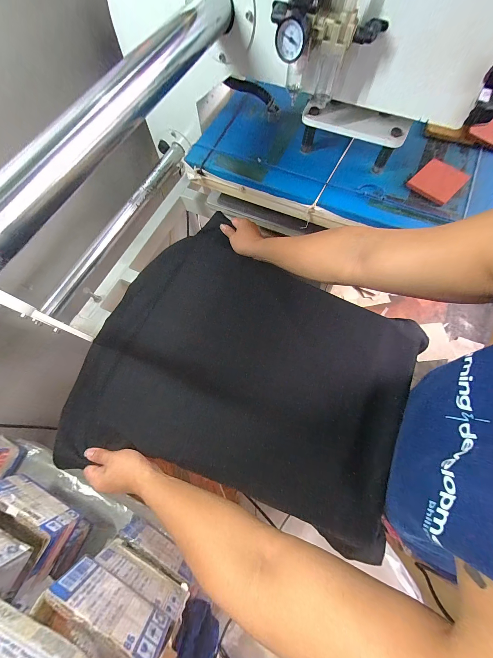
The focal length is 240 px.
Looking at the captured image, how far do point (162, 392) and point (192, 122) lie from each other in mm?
632

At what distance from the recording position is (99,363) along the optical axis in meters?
0.50

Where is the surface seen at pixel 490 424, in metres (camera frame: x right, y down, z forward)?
(0.230, 0.089, 0.224)

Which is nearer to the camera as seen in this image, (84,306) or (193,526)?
(193,526)

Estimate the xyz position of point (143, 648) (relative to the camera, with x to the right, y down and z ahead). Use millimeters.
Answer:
(-121, 374, 279)

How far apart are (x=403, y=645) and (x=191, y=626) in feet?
1.58

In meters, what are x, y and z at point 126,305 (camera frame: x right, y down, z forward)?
(-0.276, -0.054, 0.549)

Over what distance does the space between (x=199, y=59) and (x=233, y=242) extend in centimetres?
33.0

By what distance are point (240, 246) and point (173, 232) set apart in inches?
24.60

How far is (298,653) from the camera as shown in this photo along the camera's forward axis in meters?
0.20

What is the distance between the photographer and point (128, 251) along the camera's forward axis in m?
0.72

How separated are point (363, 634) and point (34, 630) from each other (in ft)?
1.15

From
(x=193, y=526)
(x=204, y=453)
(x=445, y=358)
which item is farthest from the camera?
(x=445, y=358)

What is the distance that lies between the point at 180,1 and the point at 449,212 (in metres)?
0.61

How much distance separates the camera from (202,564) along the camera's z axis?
10.98 inches

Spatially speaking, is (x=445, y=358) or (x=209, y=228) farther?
(x=445, y=358)

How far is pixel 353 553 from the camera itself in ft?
1.34

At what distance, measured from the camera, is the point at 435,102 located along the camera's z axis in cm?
36.2

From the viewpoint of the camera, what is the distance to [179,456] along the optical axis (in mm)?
446

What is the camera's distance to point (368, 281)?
0.37 m

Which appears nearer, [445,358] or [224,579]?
[224,579]

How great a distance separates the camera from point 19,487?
1.421 feet

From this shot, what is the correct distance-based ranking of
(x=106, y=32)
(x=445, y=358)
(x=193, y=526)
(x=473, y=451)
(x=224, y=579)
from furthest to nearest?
(x=445, y=358)
(x=106, y=32)
(x=193, y=526)
(x=224, y=579)
(x=473, y=451)
